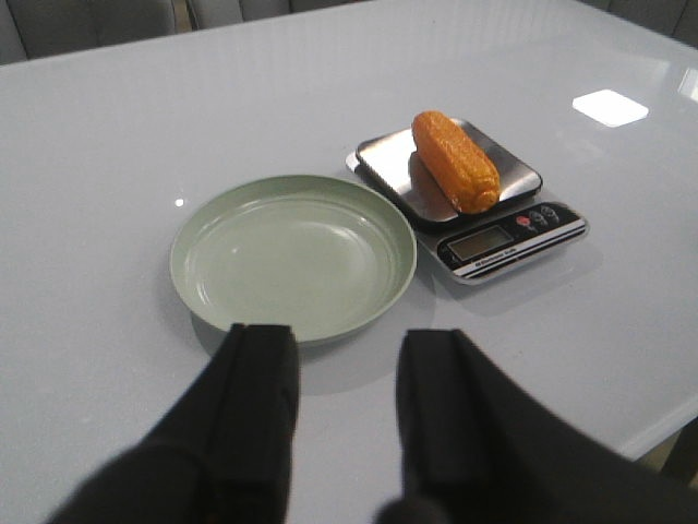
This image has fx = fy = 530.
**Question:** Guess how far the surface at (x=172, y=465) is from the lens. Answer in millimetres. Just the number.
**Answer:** 71

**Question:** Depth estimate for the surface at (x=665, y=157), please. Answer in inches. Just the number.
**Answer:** 23.6

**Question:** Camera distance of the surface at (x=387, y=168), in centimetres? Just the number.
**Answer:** 50.2

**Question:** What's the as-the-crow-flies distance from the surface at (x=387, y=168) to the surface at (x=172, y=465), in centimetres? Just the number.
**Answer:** 44.6

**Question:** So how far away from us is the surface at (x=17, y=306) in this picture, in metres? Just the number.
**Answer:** 0.422

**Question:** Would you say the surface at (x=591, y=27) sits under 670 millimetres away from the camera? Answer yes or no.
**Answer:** no

